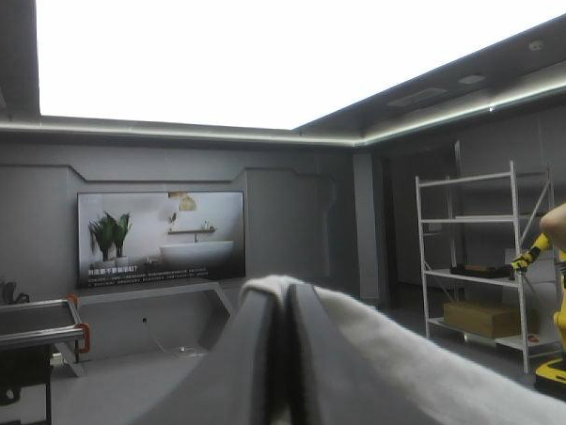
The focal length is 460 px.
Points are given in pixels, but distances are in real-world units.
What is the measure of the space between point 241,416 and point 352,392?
0.018 metres

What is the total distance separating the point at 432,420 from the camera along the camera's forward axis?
0.064 meters

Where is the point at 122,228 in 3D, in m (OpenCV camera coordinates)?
(-1.166, 0.112, 3.395)

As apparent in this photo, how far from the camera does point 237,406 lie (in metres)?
0.068

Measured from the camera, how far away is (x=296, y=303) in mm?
104

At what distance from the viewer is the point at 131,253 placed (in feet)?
10.965

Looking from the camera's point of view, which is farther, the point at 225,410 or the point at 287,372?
the point at 287,372

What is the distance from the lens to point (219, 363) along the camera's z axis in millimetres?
81

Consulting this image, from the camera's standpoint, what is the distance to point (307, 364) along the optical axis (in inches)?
3.20

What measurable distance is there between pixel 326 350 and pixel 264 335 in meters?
0.013

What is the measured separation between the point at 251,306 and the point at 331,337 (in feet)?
0.065

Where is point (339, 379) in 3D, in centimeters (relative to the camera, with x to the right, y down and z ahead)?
(0.9, 2.7, 7.6)

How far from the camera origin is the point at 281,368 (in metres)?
0.107

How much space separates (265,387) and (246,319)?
0.051 ft

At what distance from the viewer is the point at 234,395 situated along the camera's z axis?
71 millimetres

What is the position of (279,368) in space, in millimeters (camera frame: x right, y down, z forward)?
(-1, 35, 107)

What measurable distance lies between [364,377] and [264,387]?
0.67 inches

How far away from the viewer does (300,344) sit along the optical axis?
0.293 ft
